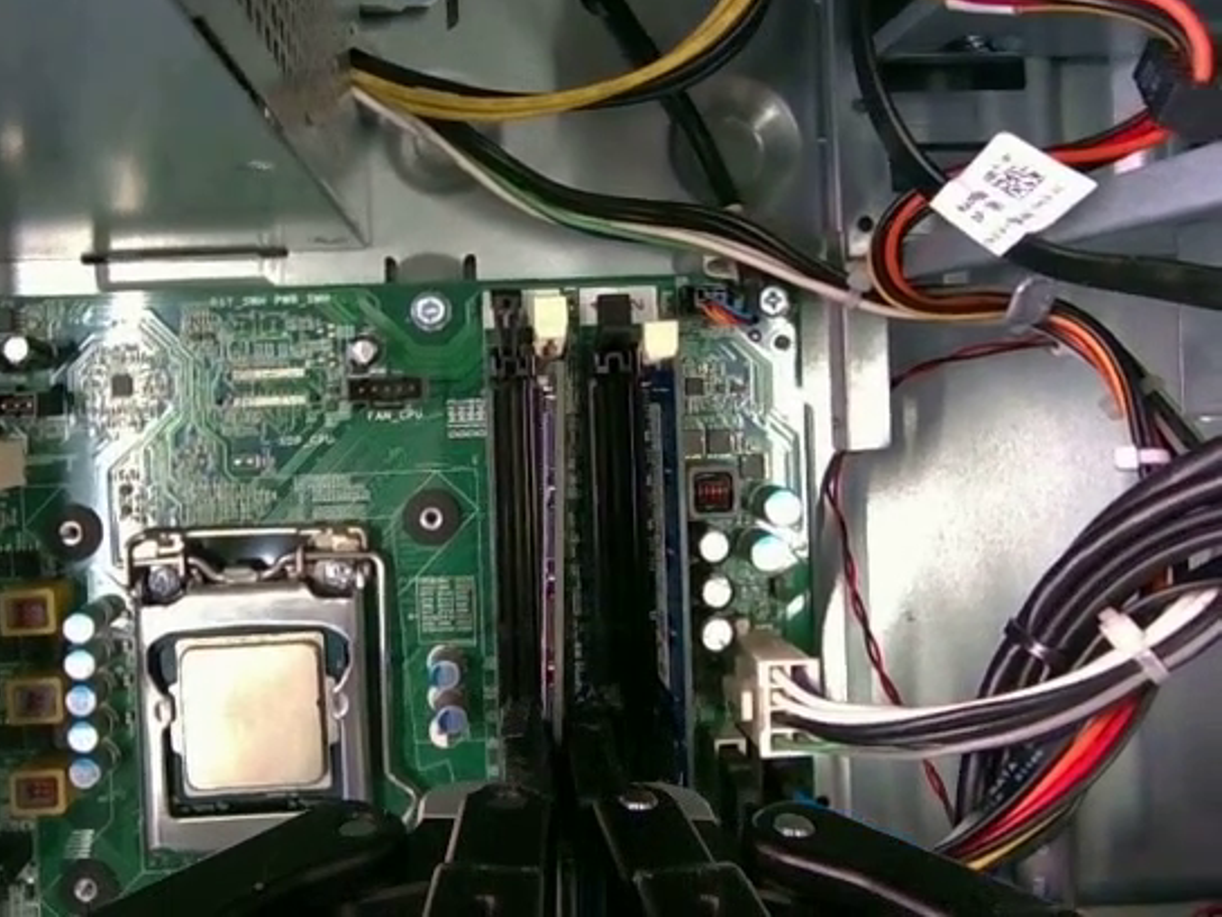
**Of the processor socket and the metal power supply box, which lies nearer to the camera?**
The closer one is the metal power supply box.

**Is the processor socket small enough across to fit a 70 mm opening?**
Yep

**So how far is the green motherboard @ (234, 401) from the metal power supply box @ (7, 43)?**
Approximately 117 mm.

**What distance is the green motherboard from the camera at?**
Maybe 186 mm.

